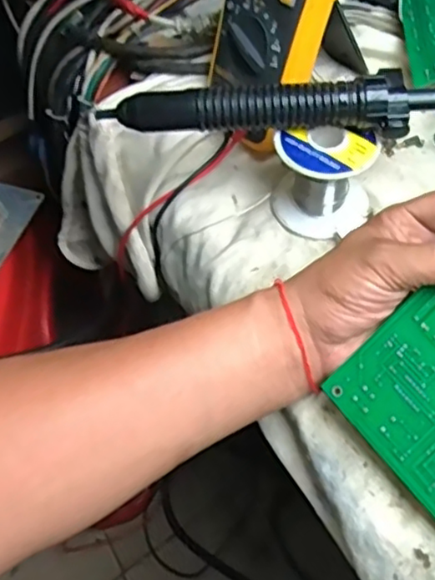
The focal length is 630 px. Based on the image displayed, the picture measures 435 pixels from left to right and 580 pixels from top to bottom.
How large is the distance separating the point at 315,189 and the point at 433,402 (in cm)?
15.7

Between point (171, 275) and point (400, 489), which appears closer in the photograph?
point (400, 489)

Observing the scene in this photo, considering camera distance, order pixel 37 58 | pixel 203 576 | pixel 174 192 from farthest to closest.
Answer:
1. pixel 203 576
2. pixel 37 58
3. pixel 174 192

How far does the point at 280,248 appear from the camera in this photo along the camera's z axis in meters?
0.412

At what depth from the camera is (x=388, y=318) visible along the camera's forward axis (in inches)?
13.18

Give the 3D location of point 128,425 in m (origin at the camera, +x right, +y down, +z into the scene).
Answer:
(-0.042, 0.064, 0.321)

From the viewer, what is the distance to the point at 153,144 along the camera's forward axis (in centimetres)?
46.6

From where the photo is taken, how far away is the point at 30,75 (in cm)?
60.3

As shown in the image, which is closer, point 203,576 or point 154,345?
point 154,345

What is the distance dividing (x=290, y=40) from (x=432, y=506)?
0.282 metres

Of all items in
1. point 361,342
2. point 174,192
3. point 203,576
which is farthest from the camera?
point 203,576

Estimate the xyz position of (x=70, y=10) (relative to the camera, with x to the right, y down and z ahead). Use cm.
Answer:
(-13.0, -24.7, 54.2)

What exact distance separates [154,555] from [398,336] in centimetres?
76.5

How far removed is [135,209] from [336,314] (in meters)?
0.206

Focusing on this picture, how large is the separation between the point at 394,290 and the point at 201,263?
150 mm

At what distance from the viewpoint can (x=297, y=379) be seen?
352 mm

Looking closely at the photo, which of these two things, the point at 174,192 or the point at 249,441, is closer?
the point at 174,192

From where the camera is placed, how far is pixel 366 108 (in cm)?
35.5

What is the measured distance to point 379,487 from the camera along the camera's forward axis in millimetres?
345

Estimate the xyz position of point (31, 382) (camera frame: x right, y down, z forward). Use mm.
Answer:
(-89, 43, 321)

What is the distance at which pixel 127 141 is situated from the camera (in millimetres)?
475

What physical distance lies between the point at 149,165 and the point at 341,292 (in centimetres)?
20.2

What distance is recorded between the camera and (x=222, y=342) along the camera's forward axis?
0.342m
